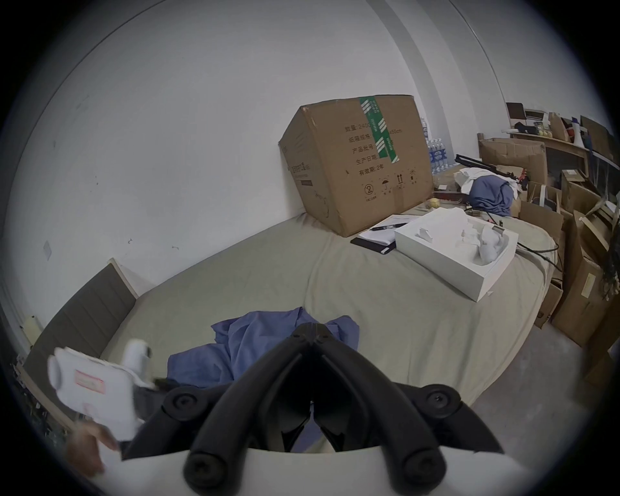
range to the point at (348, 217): 65.8 cm
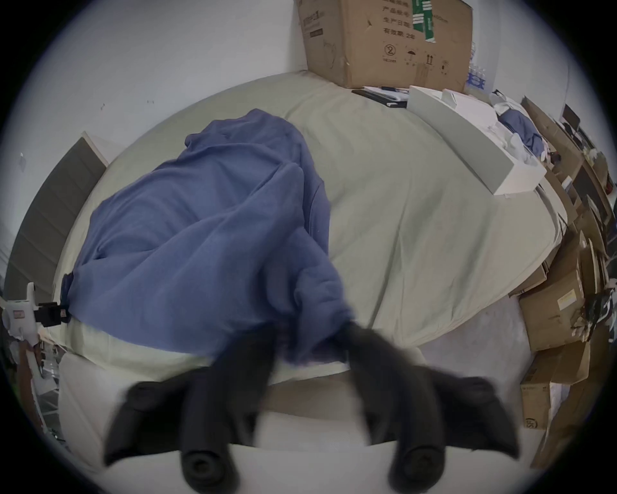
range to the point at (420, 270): 13.8 cm
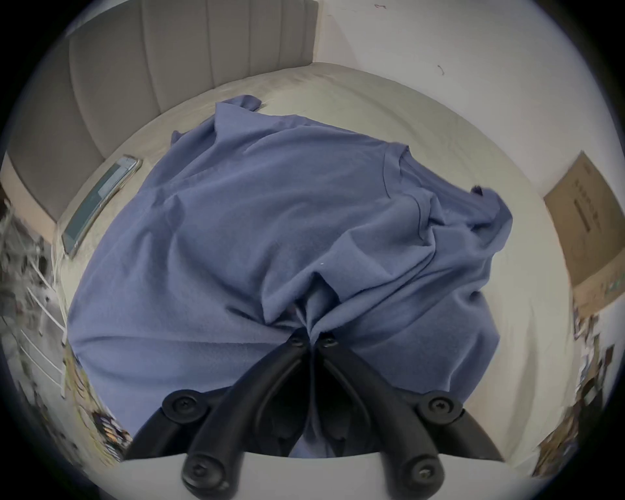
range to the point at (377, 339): 11.0 cm
